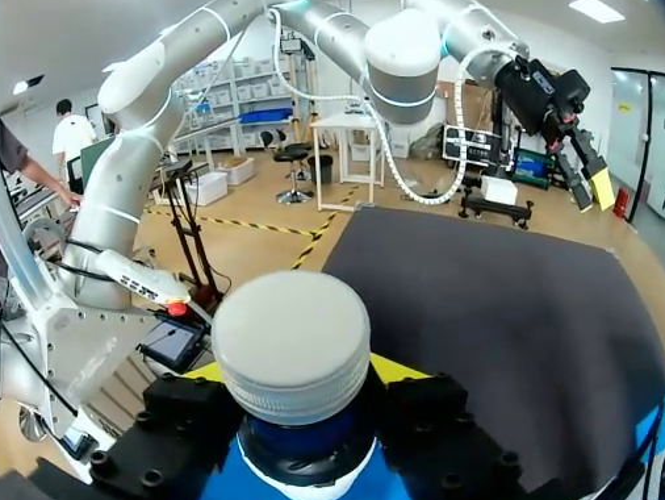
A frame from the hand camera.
**What's the range from the camera to the spot at [413, 155]?**
12.4 feet

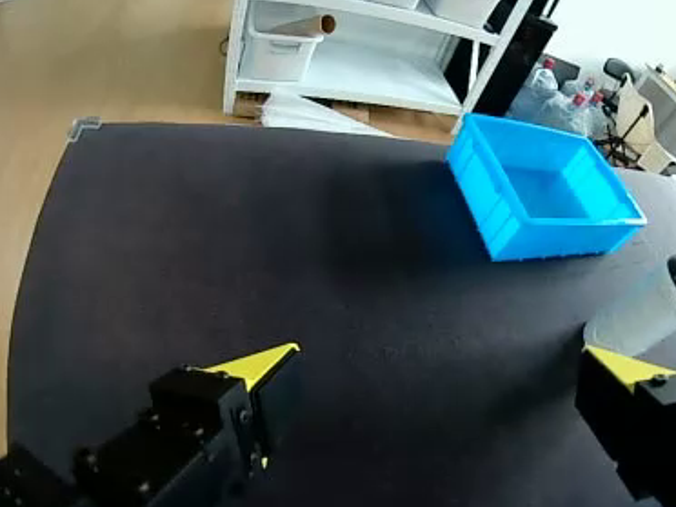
**What's the range from the camera to the spot at [337, 246]?**
1.2 feet

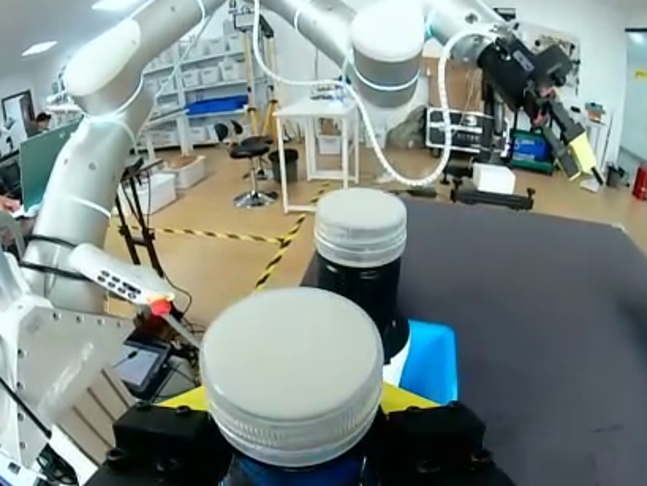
**What's the range from the camera to the spot at [465, 111]?**
10.6 feet

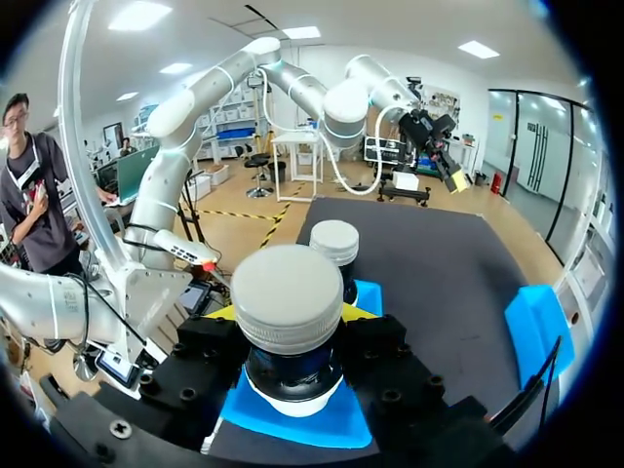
**What's the range from the camera to the spot at [404, 162]?**
7.4 feet

